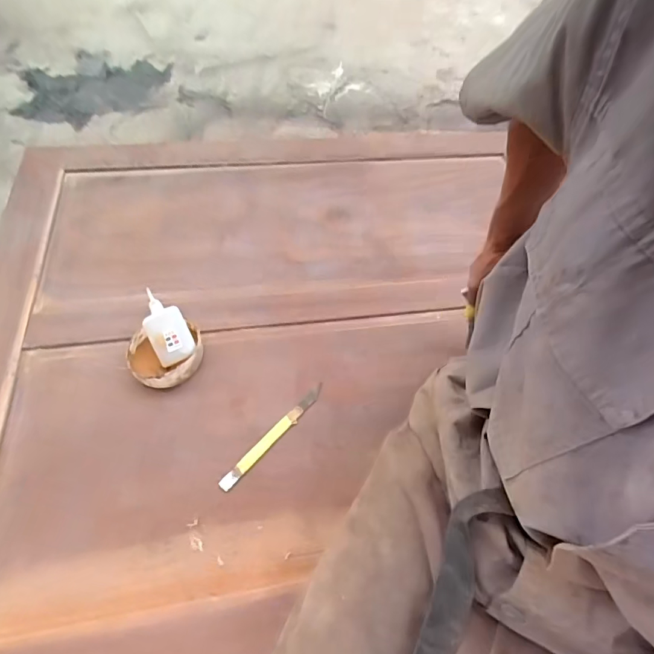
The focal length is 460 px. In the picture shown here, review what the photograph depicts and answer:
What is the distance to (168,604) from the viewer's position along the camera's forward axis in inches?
18.61

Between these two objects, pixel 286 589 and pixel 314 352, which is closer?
pixel 286 589

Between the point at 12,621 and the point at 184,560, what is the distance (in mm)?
170

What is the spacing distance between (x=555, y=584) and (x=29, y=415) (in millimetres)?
568

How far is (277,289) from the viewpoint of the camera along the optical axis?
2.452 ft

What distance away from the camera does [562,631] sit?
34.3 centimetres

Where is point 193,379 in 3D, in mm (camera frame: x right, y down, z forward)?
(-180, 70, 617)

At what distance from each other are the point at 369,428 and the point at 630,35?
48.1cm

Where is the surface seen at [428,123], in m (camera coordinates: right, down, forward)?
(0.506, -1.011, 2.282)

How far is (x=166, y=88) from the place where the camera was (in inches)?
97.64

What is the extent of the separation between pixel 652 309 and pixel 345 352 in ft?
1.659

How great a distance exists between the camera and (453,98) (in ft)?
7.796

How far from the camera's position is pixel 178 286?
746 millimetres

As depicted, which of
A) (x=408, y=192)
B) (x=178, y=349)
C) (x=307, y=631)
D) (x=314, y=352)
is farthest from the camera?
(x=408, y=192)

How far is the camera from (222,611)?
473 millimetres

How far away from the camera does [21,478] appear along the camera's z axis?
1.687 ft

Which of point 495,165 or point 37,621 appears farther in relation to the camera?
point 495,165

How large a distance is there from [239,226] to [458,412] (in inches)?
22.51

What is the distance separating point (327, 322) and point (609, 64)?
0.525m

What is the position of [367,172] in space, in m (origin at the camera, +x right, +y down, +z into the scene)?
(0.085, -0.326, 0.969)

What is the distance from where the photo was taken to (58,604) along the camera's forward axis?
0.469 meters

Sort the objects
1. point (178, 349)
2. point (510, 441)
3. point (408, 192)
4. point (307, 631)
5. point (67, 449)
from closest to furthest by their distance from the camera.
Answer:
point (510, 441) < point (307, 631) < point (67, 449) < point (178, 349) < point (408, 192)

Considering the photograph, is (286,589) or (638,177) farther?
(286,589)
